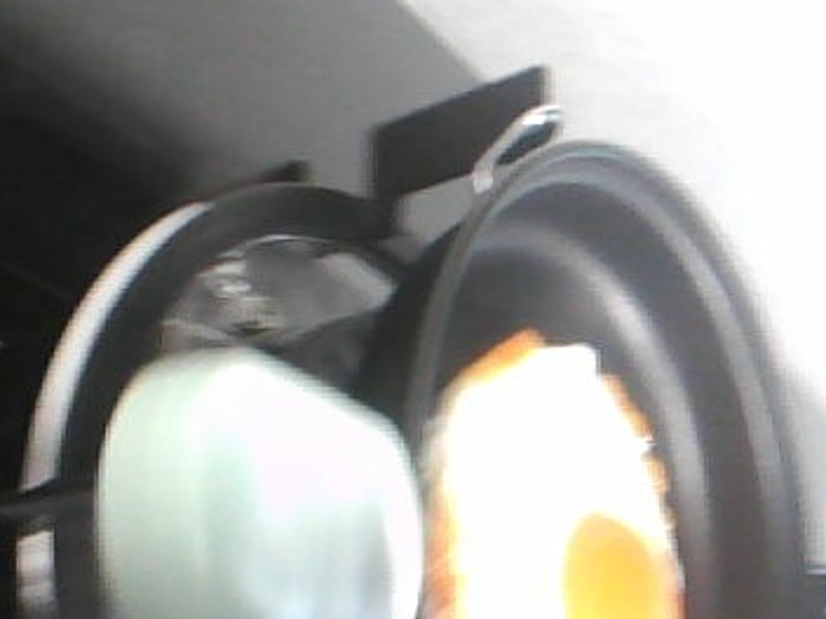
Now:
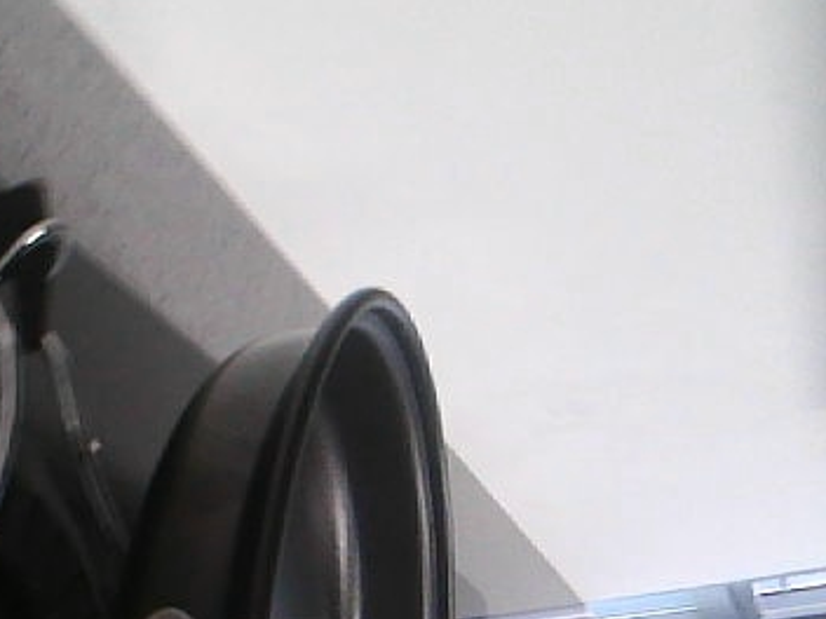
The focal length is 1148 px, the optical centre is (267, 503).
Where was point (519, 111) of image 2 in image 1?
out of view
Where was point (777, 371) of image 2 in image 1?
out of view
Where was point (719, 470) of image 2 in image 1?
out of view
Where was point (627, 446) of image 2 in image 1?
out of view
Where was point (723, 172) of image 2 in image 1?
out of view
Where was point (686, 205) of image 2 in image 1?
out of view
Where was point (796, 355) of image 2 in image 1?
out of view
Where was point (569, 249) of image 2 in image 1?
out of view
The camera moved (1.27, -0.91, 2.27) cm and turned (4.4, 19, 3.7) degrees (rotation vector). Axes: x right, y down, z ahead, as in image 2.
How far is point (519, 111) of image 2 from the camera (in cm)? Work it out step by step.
In image 1: out of view, so can't triangulate
Depth by eye: about 47.6 cm
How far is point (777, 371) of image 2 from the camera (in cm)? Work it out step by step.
In image 1: out of view, so can't triangulate
Depth by eye: about 72.0 cm
